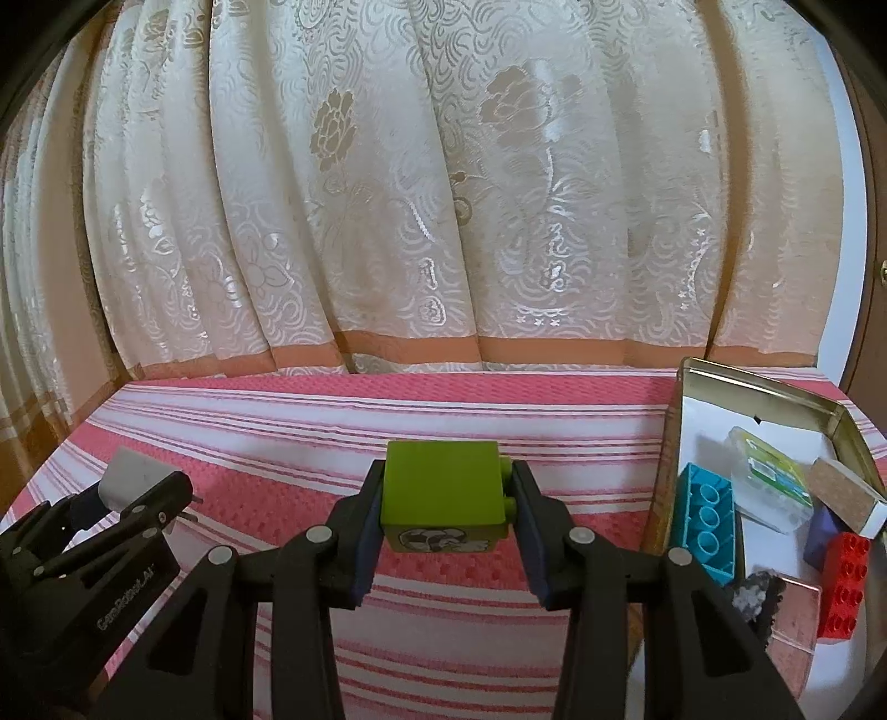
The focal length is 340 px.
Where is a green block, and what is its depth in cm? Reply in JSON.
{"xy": [444, 501], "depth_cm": 9.9}
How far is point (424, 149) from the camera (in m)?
0.238
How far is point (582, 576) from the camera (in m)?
0.063
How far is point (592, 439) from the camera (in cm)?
24.4
